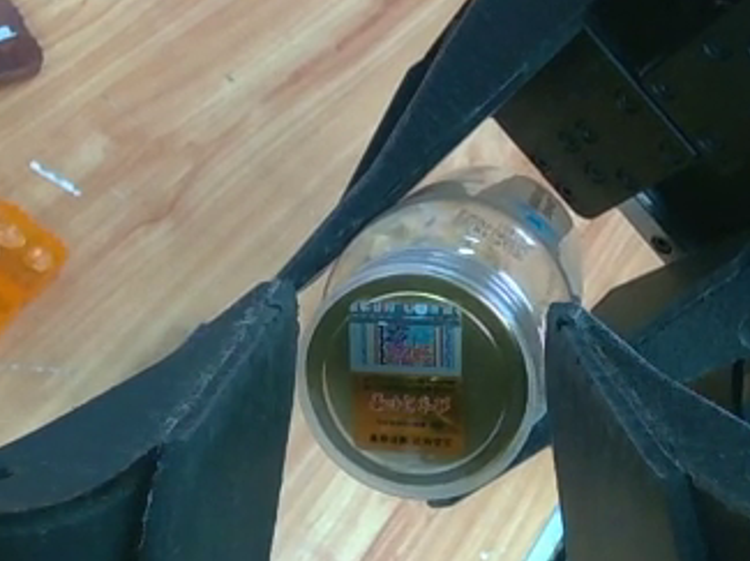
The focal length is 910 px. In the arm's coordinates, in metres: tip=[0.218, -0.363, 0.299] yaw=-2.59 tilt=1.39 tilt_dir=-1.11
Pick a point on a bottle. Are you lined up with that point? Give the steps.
Bottle: pixel (423, 340)
Going straight down, the gripper lands at: (415, 311)
Offset right in the image ≈ 0.000 m
Offset up in the image ≈ -0.006 m
Image right, in the arm's axes = (cos(yaw), sin(yaw)) = (cos(-2.59), sin(-2.59)) = (-0.852, -0.524)
Image up, in the arm's axes = (-sin(yaw), cos(yaw)) = (0.524, -0.852)
Move = offset right * image right + offset up * image up = 0.000 * (-0.852, -0.524) + (-0.006) * (0.524, -0.852) = (-0.003, 0.005) m
New position = tip + move = (0.218, -0.363) + (-0.003, 0.005) = (0.215, -0.358) m
Distance to move = sqrt((-0.003)^2 + 0.005^2) = 0.006 m
Lined up (within 0.02 m)? 0.006 < 0.02, so yes
